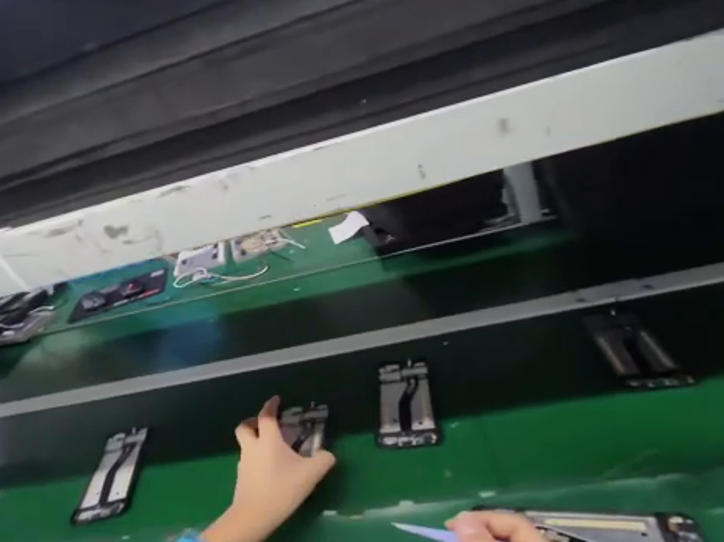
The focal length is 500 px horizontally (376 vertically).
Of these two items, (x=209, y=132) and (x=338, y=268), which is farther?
(x=338, y=268)

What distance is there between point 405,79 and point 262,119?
3.11 inches

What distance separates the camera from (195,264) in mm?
1285

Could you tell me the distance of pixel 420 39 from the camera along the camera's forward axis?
0.23 meters

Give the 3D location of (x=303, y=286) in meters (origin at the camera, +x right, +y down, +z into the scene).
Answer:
(-0.126, 0.041, 1.039)

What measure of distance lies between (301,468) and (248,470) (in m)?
0.05

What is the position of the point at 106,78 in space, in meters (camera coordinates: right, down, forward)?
(-0.132, -0.133, 0.238)

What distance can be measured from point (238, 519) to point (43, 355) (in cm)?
103.1

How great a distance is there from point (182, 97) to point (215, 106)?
0.71 inches

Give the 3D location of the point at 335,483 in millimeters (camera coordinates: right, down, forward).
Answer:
(-32, 308, 565)

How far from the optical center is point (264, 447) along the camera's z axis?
1.735ft

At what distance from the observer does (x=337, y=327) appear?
120.9 cm

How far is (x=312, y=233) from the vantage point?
48.93 inches

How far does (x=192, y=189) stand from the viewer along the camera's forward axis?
0.27 meters

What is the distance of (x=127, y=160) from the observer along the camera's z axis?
10.85 inches

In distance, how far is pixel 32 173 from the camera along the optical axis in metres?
0.27

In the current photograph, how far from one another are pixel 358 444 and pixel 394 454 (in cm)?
4.5

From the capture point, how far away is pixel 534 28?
9.10 inches

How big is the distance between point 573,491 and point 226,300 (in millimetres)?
797
